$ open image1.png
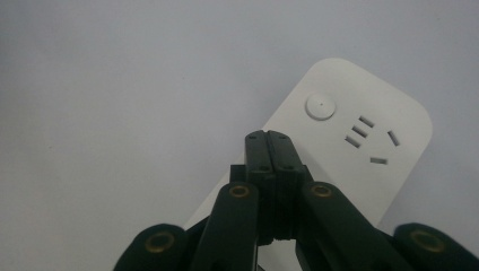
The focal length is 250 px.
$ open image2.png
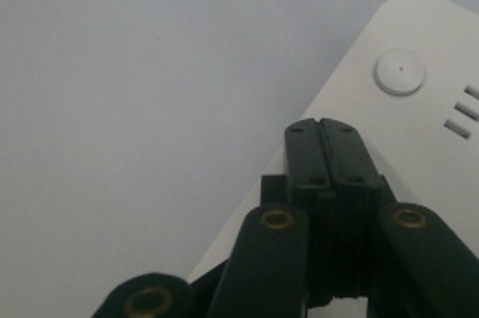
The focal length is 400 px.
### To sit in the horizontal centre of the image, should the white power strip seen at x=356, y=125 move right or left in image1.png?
left

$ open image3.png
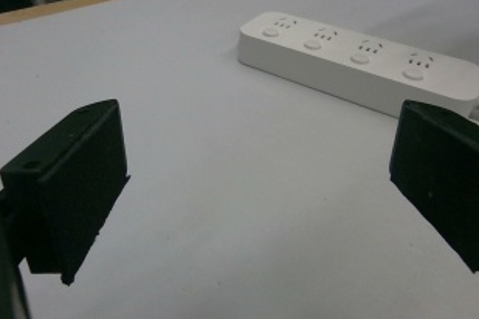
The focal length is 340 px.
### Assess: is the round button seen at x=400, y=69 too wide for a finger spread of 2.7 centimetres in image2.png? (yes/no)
no

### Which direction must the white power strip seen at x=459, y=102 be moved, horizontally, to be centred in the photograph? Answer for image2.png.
left

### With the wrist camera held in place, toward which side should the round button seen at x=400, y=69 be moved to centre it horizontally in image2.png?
left

